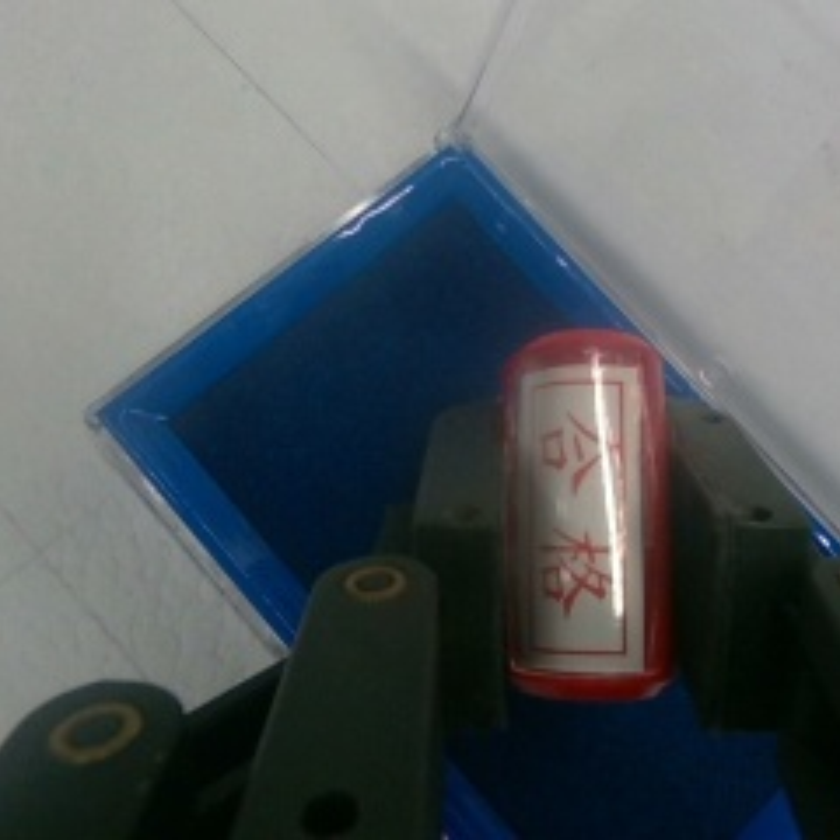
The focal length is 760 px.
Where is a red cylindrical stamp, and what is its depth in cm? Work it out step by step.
Position in the image: (586, 379)
Endpoints: (583, 330), (590, 697)
Span in the image = sqrt((590 - 583)**2 + (697 - 330)**2) = 367 px
Physical span ~ 4.3 cm
Depth = focal length * physical span / span in the image = 760 * 4.3 / 367 = 8.9 cm
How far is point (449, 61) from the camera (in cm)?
16.8
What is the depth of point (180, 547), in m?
0.142
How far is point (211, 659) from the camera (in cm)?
13.8
